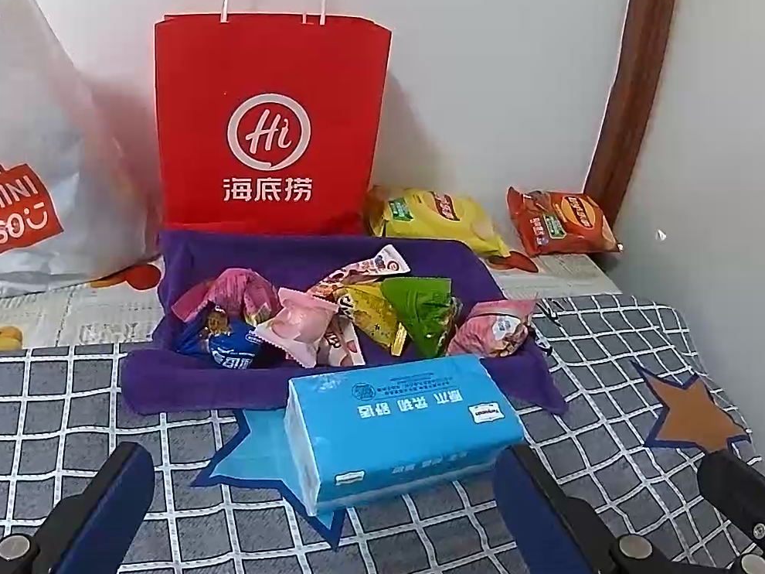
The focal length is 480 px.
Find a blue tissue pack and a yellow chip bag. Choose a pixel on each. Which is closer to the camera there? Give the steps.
Blue tissue pack: at (377, 432), depth ≈ 30.4 cm
Yellow chip bag: at (402, 213), depth ≈ 57.7 cm
Comparison: 30.4 < 57.7
Closer to the camera: blue tissue pack
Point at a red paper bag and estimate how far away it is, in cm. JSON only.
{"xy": [265, 101], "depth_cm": 43.4}
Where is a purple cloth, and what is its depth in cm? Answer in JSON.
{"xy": [158, 377], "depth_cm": 35.0}
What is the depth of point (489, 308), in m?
0.406
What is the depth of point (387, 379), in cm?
34.0
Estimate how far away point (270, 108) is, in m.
0.440
